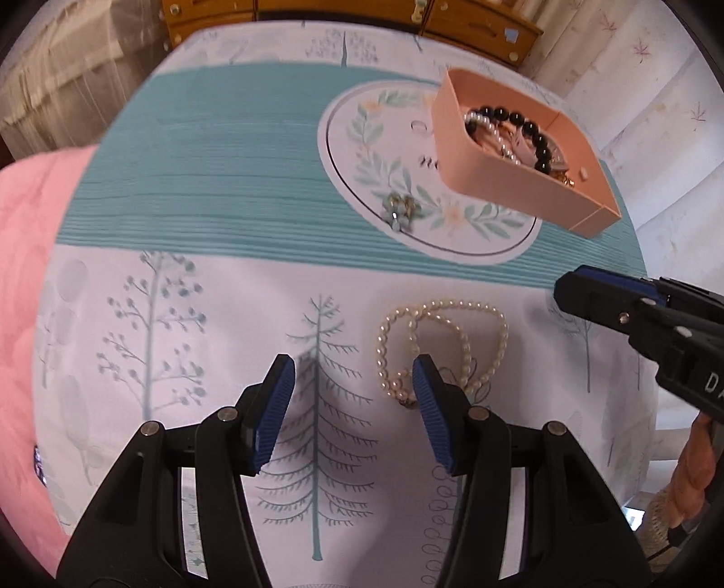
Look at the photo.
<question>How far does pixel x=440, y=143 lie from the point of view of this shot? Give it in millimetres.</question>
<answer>192</answer>
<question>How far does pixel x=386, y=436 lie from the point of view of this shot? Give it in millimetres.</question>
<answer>133</answer>
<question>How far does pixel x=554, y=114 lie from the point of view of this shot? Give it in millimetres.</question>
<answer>201</answer>
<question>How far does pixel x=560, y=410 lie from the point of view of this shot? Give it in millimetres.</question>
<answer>149</answer>
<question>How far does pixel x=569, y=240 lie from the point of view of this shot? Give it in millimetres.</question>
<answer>198</answer>
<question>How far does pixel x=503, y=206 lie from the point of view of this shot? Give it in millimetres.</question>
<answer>193</answer>
